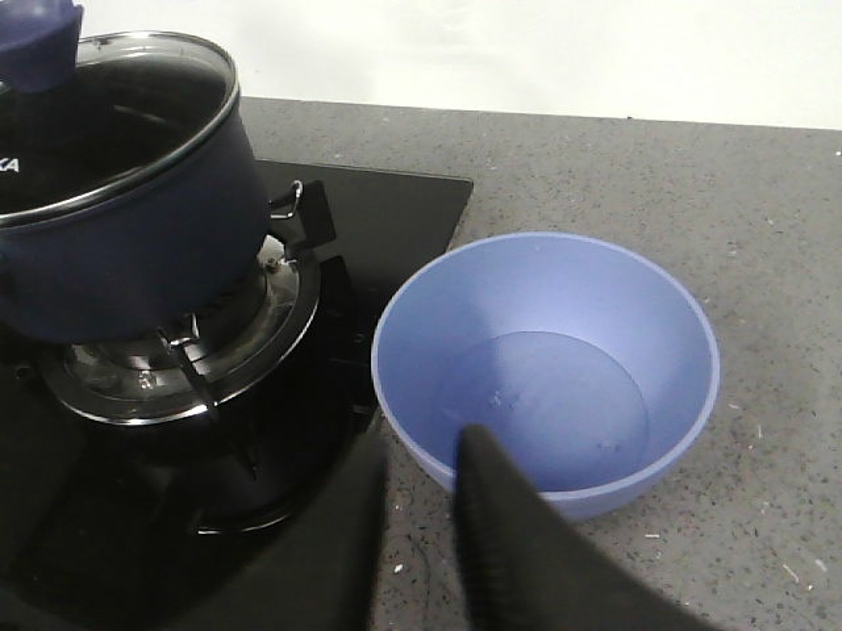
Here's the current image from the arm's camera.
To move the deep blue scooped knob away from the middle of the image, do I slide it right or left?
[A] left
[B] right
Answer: [A]
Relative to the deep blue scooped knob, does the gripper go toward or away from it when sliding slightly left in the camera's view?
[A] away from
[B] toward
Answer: [B]
